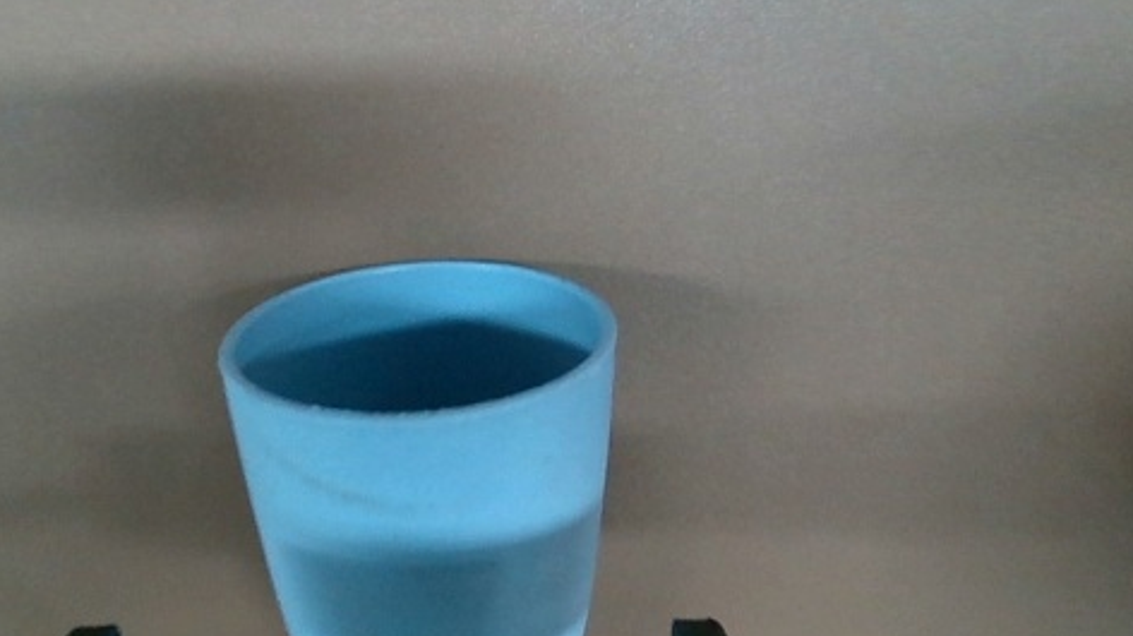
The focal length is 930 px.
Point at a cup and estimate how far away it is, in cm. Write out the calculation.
Pixel: (438, 584)
Endpoints: (258, 520), (595, 544)
Span in pixels = sqrt((595 - 258)^2 + (544 - 520)^2) = 338 px
Physical span: about 7.1 cm
Depth = focal length * physical span / span in pixels = 930 * 7.1 / 338 = 19.5 cm
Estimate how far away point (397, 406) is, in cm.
23.3
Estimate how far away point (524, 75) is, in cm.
21.0
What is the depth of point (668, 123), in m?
0.212
